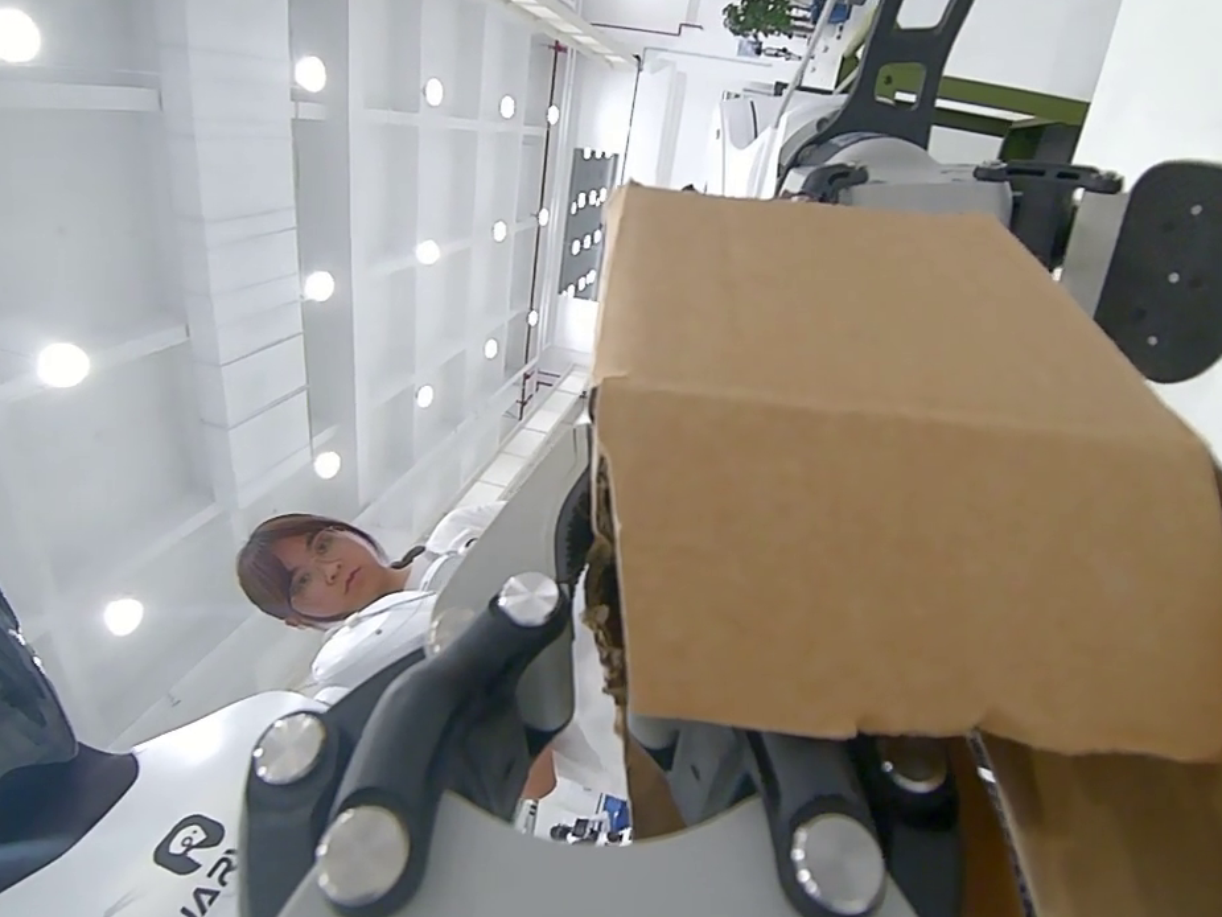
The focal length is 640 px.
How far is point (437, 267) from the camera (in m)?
5.95
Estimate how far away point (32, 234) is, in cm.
320.7
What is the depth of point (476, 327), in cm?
670.4
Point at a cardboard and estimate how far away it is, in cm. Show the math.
Location: (902, 500)
Edges: (598, 453), (1216, 493)
Size in the image = sqrt((1216 - 598)**2 + (493 - 453)**2) = 619 px
True size ~ 6.9 cm
Distance = focal length * true size / size in the image = 640 * 6.9 / 619 = 7.1 cm
